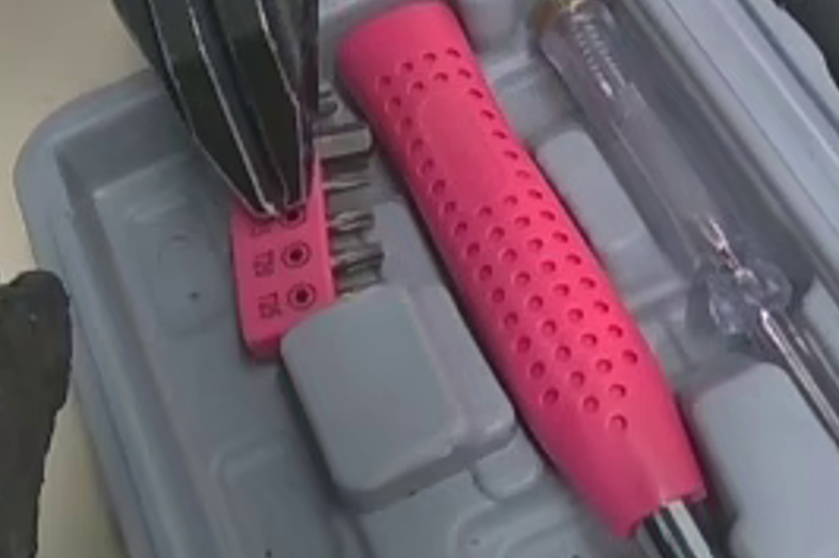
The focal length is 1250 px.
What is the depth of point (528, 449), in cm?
18.6
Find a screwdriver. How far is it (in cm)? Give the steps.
Location: (572, 357)
Opposite edges: (568, 482), (681, 418)
Size in the image = √((681 - 568)² + (482 - 418)²) = 130 px
Physical size ≈ 1.9 cm
Distance from the camera = focal length × physical size / size in the image = 1250 × 1.9 / 130 = 18.3 cm
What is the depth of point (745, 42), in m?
0.209
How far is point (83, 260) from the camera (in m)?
0.204
